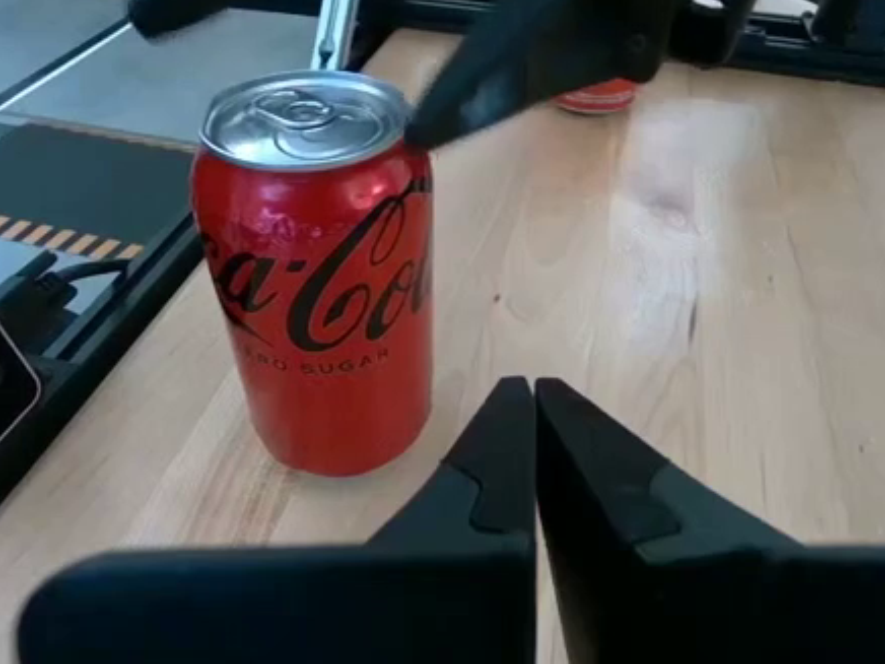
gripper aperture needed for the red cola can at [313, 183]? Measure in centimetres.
5.7 centimetres
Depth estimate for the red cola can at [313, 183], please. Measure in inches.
6.0 inches
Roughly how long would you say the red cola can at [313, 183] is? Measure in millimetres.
123 millimetres
